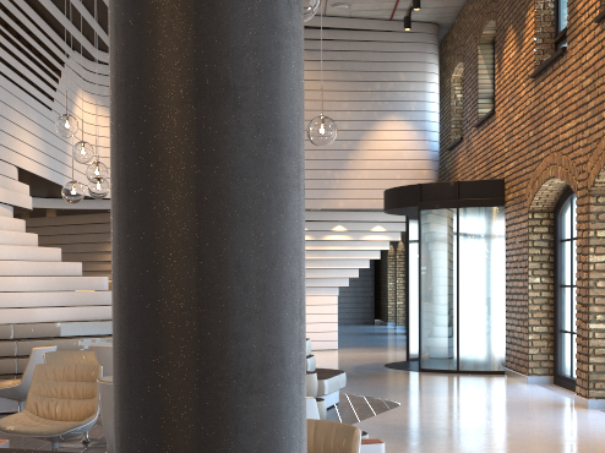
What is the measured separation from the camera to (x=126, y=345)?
1969mm

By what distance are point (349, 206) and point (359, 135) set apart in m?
1.32

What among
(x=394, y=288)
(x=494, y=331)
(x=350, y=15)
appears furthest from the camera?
(x=394, y=288)

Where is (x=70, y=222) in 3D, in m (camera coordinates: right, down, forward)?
(-4.49, -0.10, 20.67)

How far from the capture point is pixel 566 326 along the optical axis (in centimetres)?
1381

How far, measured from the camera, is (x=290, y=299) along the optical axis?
78.6 inches

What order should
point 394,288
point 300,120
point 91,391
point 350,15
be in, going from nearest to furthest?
1. point 300,120
2. point 91,391
3. point 350,15
4. point 394,288

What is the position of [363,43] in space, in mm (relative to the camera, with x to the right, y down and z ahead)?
(1074, -3321, 20375)

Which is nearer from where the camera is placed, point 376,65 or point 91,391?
point 91,391

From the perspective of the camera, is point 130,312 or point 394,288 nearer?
point 130,312

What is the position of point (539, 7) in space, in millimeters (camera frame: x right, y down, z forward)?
(2884, -2667, 14039)

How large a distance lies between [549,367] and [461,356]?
1.84 meters

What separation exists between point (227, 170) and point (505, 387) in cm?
1225

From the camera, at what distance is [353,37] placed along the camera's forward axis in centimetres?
2029

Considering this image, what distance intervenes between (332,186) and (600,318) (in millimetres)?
9269

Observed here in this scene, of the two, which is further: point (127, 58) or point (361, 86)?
point (361, 86)

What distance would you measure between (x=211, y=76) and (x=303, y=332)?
19.9 inches

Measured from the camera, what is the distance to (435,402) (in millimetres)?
11969

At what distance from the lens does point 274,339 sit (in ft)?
6.42

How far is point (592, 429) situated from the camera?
9773mm

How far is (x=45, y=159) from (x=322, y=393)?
6.53 meters

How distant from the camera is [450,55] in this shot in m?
21.3

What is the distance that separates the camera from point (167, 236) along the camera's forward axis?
1923 mm
